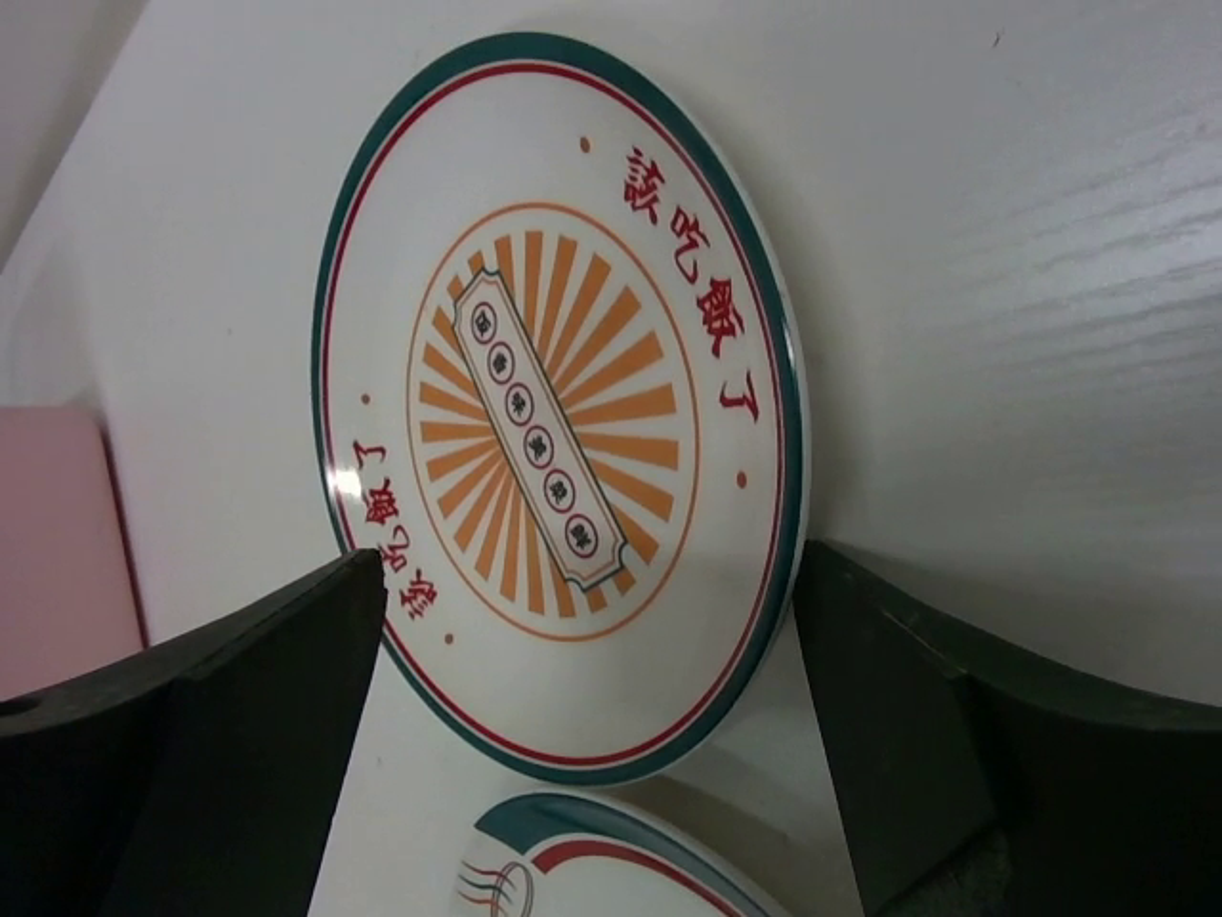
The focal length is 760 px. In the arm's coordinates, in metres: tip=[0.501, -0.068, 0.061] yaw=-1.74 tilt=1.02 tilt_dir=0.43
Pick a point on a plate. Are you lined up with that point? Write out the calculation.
Plate: at (562, 425)
Where the gripper would land if lowered straight down: (664, 543)
Error right in the image ~ -0.033 m
Error up in the image ~ 0.026 m
Image right, in the arm's axes = (cos(yaw), sin(yaw)) = (cos(-1.74), sin(-1.74)) = (-0.168, -0.986)
Image up, in the arm's axes = (-sin(yaw), cos(yaw)) = (0.986, -0.168)
Move = error right * image right + error up * image up = -0.033 * (-0.168, -0.986) + 0.026 * (0.986, -0.168) = (0.031, 0.028) m
New position = tip + move = (0.501, -0.068) + (0.031, 0.028) = (0.532, -0.040) m
Length of the move = sqrt(0.031**2 + 0.028**2) = 0.042 m
Lined up (within 0.02 m)? 0.042 >= 0.02, so no
